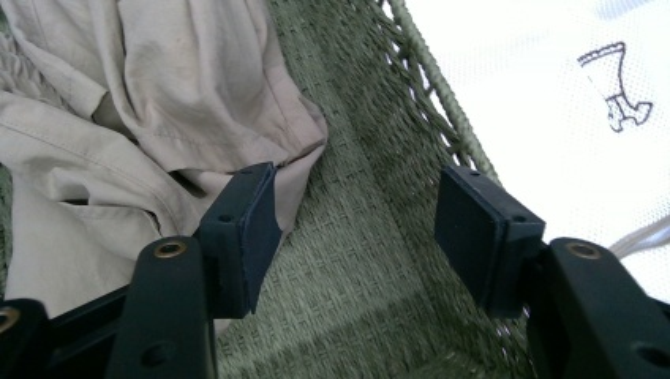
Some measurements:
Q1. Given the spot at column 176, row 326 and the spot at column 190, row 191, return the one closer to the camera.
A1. The spot at column 176, row 326.

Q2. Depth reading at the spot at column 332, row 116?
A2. 25.8 centimeters.

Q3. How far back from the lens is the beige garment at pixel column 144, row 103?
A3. 17.8 centimeters.

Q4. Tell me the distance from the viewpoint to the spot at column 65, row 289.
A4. 17.3 centimeters.

